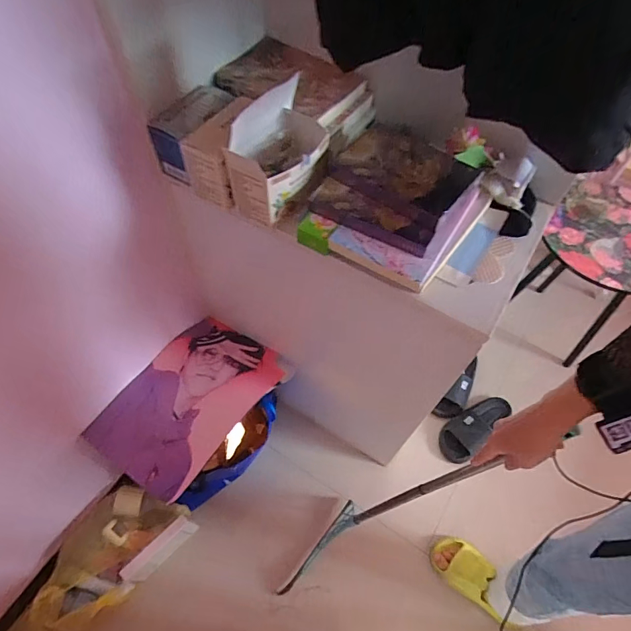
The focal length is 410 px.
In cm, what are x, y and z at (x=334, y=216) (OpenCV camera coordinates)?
(2.6, -14.3, 60.1)

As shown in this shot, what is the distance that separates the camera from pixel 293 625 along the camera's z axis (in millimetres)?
981

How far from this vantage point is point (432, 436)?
4.090 ft

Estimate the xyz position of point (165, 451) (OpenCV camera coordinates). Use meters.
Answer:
(-0.310, 0.283, 0.823)

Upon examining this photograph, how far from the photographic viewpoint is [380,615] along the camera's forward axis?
1.018 metres

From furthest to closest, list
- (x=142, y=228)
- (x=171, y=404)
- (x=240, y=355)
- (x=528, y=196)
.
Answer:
(x=240, y=355)
(x=171, y=404)
(x=142, y=228)
(x=528, y=196)

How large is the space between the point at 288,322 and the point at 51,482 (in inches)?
26.38

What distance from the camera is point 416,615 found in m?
1.027

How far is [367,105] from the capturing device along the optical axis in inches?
28.31

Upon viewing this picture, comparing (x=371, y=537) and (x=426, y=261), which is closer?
(x=426, y=261)

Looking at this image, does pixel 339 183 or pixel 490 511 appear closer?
pixel 339 183

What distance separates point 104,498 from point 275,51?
1052 mm

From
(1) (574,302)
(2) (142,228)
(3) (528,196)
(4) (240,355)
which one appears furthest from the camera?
(1) (574,302)

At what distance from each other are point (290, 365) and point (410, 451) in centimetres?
50.5

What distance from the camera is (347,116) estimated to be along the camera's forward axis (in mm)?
692

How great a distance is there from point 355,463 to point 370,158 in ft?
2.983

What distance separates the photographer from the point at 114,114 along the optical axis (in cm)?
60.2

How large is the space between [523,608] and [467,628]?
24.9cm

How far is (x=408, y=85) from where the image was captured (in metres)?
0.695

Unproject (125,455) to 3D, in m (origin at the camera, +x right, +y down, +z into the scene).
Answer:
(-0.386, 0.286, 0.806)

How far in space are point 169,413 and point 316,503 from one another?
550 mm

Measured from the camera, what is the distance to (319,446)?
120.6 cm
